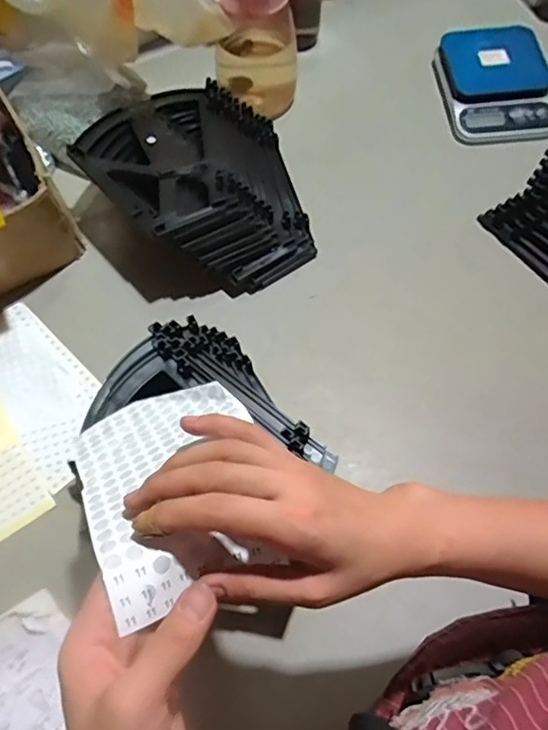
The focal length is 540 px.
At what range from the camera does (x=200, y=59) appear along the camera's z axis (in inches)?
34.77

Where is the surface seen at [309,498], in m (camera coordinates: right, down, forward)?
(0.019, 0.073, 0.284)

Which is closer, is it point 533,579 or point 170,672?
point 170,672

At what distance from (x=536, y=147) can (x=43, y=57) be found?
67.0 cm

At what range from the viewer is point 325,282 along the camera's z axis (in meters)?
0.77

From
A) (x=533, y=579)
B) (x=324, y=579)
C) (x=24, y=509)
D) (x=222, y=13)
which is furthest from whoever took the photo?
(x=222, y=13)

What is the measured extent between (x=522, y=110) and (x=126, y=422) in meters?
0.76

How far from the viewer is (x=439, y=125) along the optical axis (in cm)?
91.6

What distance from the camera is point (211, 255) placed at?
0.68m

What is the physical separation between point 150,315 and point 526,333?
471mm

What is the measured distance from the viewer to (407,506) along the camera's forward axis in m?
0.31

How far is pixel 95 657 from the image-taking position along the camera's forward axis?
0.25 m

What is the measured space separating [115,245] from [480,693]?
664 millimetres

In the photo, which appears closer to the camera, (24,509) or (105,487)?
(105,487)

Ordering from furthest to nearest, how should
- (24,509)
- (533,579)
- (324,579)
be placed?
(24,509) > (533,579) > (324,579)

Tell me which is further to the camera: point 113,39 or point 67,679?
point 113,39

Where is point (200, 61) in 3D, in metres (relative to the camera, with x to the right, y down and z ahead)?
(-0.112, -0.443, 0.886)

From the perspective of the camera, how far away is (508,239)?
0.75 metres

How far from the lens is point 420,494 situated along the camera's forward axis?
328 mm

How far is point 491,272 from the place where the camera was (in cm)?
73.4

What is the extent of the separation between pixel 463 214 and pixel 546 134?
20.6cm

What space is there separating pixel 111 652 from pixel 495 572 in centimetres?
23.6

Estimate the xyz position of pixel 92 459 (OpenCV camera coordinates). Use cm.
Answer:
(-13.6, 7.3, 39.5)
